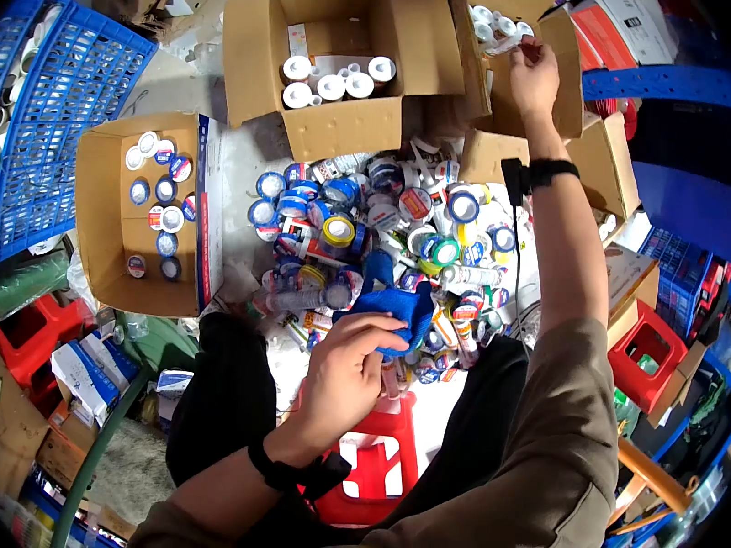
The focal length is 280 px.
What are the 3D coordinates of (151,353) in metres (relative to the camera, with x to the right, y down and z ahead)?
(-0.707, 0.270, 0.711)

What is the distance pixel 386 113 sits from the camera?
40.7 cm

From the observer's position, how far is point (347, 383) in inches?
9.29

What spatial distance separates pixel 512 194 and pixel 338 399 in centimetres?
33.8

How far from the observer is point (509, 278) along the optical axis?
803 mm

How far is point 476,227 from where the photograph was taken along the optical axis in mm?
629

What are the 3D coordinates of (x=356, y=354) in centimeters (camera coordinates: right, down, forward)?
(-0.8, 7.2, 24.3)

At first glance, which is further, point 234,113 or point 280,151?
point 280,151

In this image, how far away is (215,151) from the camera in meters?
0.531

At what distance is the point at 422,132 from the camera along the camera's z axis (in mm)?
610

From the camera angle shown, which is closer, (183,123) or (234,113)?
(234,113)

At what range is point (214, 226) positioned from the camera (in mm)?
596

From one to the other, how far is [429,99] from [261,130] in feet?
1.313

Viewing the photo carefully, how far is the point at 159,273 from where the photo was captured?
65.3 cm

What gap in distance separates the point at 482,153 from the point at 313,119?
0.980ft

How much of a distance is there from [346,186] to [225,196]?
0.315m

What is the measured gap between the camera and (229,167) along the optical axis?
0.608 meters

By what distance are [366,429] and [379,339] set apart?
2.122 feet

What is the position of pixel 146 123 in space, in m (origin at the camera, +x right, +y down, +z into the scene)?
(-0.565, -0.393, 0.484)

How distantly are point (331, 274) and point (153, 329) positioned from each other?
62.1 cm
